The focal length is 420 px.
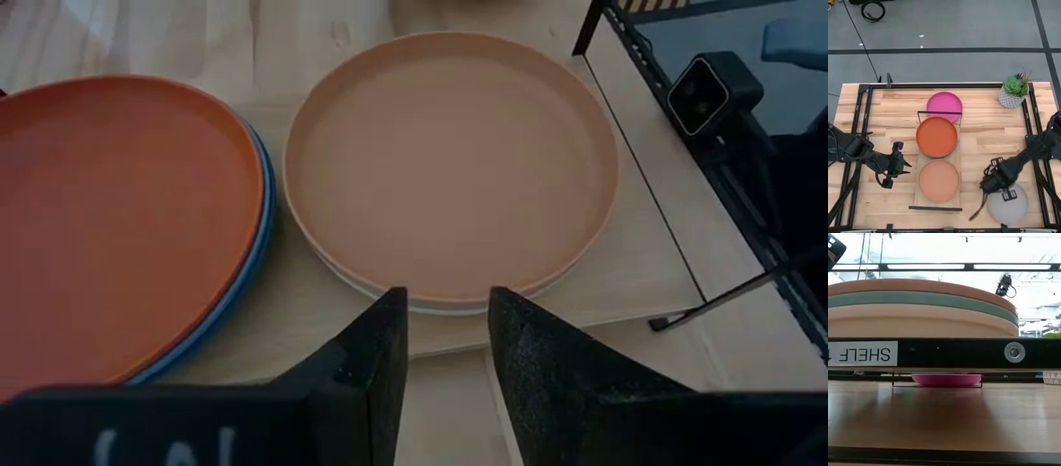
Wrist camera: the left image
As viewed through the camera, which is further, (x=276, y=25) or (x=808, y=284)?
(x=276, y=25)

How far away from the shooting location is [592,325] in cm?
22.3

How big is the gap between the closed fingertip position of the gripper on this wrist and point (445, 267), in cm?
13.0

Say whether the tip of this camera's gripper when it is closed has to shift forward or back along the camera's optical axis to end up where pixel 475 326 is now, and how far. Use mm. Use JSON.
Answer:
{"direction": "forward", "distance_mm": 115}

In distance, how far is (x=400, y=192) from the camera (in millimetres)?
266

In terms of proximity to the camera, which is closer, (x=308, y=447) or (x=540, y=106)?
(x=308, y=447)

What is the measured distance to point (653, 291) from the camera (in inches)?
9.02

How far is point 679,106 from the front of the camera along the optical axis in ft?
1.09

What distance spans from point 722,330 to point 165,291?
326mm

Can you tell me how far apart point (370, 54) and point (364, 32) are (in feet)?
0.54

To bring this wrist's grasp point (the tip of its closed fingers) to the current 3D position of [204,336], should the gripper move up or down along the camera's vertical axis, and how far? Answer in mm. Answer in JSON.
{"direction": "down", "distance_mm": 25}

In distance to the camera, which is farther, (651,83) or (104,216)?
(651,83)

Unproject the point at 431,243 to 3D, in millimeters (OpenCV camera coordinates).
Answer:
(8, 4, 248)

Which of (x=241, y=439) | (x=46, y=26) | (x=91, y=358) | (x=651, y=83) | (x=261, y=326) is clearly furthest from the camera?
(x=46, y=26)

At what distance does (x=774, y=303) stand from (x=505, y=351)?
0.928ft

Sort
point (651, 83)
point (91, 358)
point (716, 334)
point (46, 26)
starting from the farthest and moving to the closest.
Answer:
point (46, 26), point (651, 83), point (716, 334), point (91, 358)

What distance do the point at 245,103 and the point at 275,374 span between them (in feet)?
0.65

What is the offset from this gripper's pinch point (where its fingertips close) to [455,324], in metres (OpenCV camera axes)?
(0.010, 0.028, 0.116)

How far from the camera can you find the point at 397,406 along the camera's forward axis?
0.290 ft

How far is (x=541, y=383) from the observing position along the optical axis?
7.4 cm

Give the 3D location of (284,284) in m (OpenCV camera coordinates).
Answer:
(-0.076, 0.027, 0.238)

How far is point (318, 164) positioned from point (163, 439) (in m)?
0.23

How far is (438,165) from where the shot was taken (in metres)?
0.28

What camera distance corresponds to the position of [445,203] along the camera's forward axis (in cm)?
26.2

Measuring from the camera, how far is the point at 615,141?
23.3cm

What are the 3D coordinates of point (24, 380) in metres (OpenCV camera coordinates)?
(-0.172, 0.062, 0.181)

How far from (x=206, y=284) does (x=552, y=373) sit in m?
0.18
